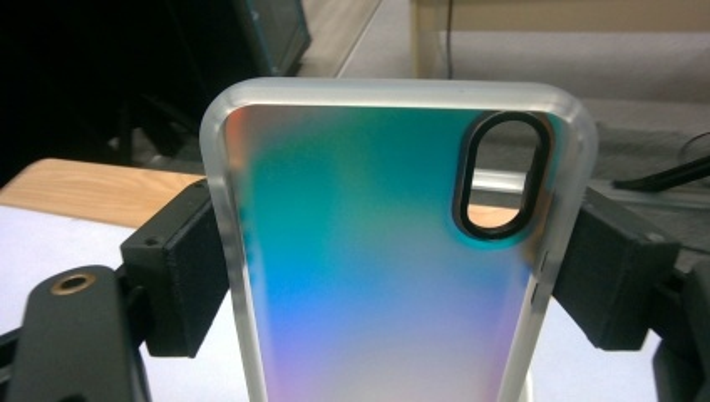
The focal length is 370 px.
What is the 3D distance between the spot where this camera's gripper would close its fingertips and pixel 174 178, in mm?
438

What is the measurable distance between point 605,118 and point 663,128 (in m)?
0.191

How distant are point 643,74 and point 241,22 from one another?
167.3 cm

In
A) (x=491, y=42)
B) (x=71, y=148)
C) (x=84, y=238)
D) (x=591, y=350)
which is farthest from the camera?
(x=491, y=42)

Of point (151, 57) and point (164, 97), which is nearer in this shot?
point (151, 57)

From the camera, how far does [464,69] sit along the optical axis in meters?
1.788

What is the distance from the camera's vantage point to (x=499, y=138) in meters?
1.409

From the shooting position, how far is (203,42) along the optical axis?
1.306m

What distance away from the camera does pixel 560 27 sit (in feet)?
4.003

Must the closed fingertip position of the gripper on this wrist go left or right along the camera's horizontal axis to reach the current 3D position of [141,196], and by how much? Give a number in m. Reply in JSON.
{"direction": "left", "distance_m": 0.281}

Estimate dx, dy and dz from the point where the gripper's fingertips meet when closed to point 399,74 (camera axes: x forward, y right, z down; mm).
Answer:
(1632, 206, -611)

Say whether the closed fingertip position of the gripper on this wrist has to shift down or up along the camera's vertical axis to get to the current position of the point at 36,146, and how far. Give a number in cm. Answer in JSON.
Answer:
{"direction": "up", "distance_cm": 18.4}

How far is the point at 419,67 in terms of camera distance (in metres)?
1.491

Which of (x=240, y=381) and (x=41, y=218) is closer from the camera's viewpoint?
(x=240, y=381)

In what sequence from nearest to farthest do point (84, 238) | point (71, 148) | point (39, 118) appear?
point (84, 238) < point (39, 118) < point (71, 148)

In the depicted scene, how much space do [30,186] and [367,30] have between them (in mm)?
1908

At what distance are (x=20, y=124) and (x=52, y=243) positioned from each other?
41.55 inches

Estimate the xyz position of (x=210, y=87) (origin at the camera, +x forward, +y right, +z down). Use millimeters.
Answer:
(1469, -584, -456)

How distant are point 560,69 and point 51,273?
1.938 meters

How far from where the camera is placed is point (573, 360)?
25.9 cm

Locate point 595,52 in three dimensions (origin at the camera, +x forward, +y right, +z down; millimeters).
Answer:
(1719, 1146, -704)

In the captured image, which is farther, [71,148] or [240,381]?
[71,148]

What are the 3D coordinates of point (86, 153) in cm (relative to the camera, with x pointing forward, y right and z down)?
(133.0, -98.8, -17.5)

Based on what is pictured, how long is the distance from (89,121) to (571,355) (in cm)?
160.2

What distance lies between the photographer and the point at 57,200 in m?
0.482

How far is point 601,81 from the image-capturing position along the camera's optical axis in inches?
62.09

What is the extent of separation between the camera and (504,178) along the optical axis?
47.63 inches
